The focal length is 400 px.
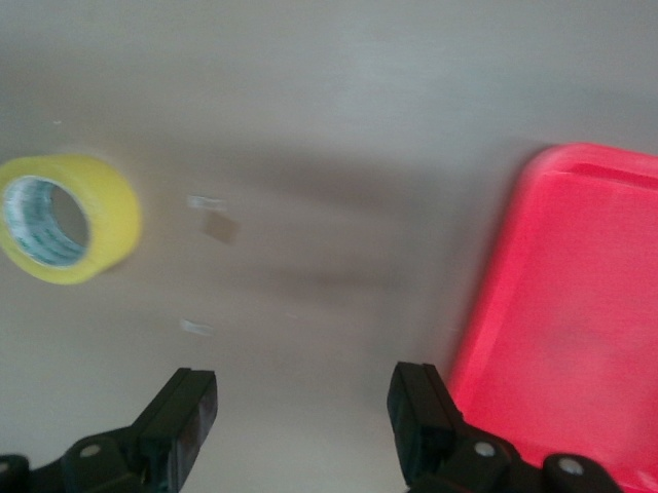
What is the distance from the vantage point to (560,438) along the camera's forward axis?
39.1 cm

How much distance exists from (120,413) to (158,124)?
1.068 ft

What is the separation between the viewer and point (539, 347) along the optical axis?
1.193 feet

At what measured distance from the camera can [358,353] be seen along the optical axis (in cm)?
39.0

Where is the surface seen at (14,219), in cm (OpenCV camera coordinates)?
(-27.6, -2.5, 34.4)

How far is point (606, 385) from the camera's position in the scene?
369 mm

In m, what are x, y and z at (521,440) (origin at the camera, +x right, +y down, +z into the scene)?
(0.192, 0.194, 0.398)

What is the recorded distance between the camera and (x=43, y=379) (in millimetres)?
446

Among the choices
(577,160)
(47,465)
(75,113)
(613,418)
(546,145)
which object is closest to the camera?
(47,465)

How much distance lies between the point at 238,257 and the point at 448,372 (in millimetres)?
230

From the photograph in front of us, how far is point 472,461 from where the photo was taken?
0.102 metres

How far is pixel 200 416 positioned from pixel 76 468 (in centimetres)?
4.7

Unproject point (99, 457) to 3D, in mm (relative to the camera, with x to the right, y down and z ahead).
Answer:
(-58, 52, 98)

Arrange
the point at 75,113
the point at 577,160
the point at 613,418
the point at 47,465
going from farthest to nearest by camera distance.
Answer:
the point at 613,418 → the point at 75,113 → the point at 577,160 → the point at 47,465

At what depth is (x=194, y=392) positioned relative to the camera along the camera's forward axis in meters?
0.144

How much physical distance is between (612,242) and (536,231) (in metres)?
0.063

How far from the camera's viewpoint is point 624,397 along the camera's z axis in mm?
370

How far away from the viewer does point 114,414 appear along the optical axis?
0.449 metres

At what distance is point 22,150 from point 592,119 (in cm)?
49.3

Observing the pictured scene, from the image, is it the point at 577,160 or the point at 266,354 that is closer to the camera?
the point at 577,160

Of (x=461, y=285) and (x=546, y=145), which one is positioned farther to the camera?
(x=461, y=285)

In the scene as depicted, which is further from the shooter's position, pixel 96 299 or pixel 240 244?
pixel 96 299

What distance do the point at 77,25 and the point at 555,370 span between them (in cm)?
51.8
